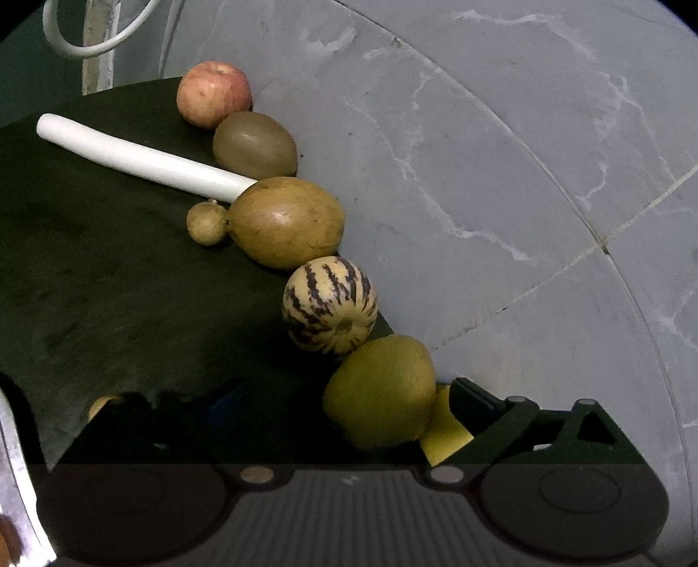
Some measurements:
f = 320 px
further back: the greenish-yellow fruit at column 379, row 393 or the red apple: red apple
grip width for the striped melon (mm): 49
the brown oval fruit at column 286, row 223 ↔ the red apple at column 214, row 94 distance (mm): 146
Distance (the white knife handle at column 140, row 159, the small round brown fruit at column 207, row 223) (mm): 76
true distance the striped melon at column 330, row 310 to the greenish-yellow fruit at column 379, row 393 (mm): 44
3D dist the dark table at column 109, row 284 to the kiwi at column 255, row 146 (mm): 127
